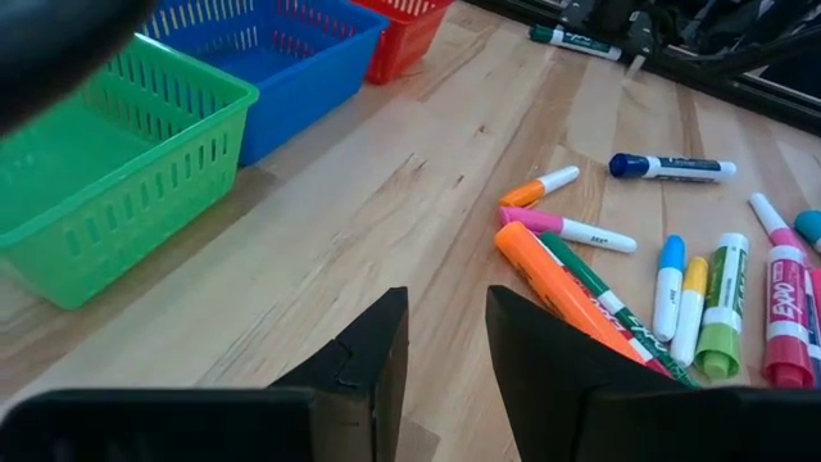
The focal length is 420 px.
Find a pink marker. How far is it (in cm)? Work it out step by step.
Location: (540, 222)
Opposite edges: (500, 214), (635, 243)
Size in pixels = sqrt((635 - 500)^2 + (243 - 214)^2) = 138 px
Actual size ≈ 8.5 cm
Depth = focal length * actual size / size in pixels = 420 * 8.5 / 138 = 25.9 cm
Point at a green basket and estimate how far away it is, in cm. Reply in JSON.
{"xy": [155, 111], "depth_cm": 20.3}
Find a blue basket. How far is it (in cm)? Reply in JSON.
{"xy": [295, 45], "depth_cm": 32.0}
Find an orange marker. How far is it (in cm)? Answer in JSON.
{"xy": [554, 286], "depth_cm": 20.2}
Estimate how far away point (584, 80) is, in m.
0.456
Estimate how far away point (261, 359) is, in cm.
15.8
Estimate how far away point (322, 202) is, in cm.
22.7
